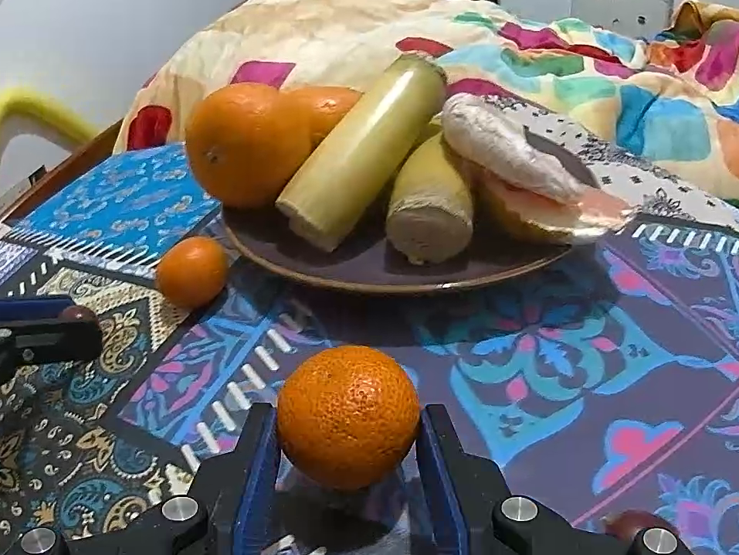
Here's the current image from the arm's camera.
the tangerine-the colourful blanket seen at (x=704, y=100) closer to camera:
the tangerine
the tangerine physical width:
3.6 cm
